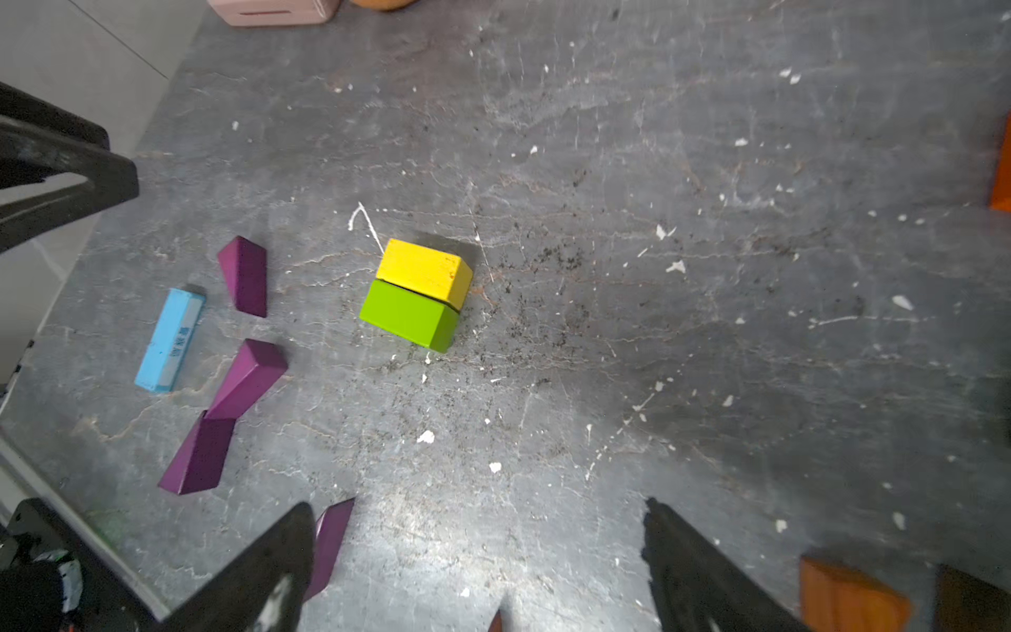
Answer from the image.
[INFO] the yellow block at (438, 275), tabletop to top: 3.1 centimeters
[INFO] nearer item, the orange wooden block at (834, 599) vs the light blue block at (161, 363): the orange wooden block
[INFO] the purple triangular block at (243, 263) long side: 6.2 centimeters
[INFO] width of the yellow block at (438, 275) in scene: 3.0 centimeters
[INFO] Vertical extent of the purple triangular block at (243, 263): 2.7 centimeters
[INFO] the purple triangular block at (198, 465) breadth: 3.5 centimeters
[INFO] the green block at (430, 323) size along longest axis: 6.5 centimeters
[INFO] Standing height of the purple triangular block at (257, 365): 2.9 centimeters
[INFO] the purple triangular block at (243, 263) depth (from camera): 30.1 centimeters
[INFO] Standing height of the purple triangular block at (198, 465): 3.0 centimeters
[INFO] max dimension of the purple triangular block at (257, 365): 6.5 centimeters
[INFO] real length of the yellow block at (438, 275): 6.4 centimeters
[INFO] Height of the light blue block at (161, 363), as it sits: 1.5 centimeters
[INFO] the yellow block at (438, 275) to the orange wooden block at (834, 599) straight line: 24.8 centimeters
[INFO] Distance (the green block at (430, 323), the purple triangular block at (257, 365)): 14.3 centimeters
